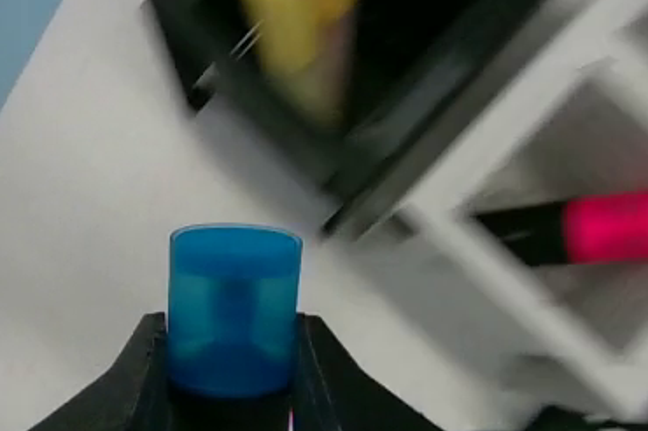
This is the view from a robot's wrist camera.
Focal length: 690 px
Question: Is the blue cap at pixel (233, 274) skinnier than 1cm? (Y/N)
Answer: N

Question: Imagine someone sliding the blue cap at pixel (233, 274) over to the pink highlighter cap at pixel (626, 226). Right or left, in the image?
Answer: right

Question: in terms of distance from the camera, is the blue cap at pixel (233, 274) farther or closer than the pink highlighter cap at pixel (626, 226)?
Answer: closer

